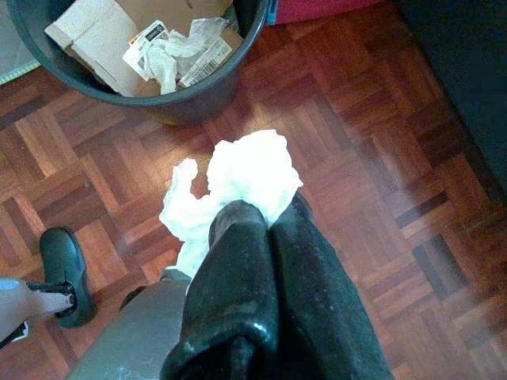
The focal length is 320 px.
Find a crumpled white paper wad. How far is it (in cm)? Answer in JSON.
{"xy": [246, 169], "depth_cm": 8.9}
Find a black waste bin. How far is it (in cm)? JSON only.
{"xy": [191, 98], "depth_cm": 38.5}
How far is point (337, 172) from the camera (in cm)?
65.4
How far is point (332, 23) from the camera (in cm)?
64.8
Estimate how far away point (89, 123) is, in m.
0.63
